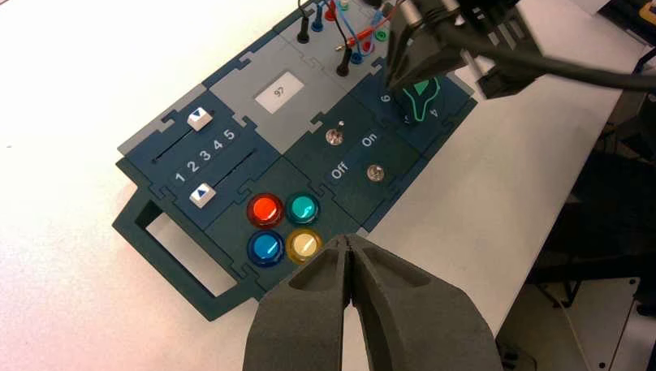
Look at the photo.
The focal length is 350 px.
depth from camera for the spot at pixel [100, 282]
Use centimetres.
35.3 centimetres
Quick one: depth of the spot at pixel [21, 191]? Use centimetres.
36.3 centimetres
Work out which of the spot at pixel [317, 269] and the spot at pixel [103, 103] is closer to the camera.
the spot at pixel [317, 269]
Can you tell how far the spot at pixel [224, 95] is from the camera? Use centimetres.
34.9 centimetres
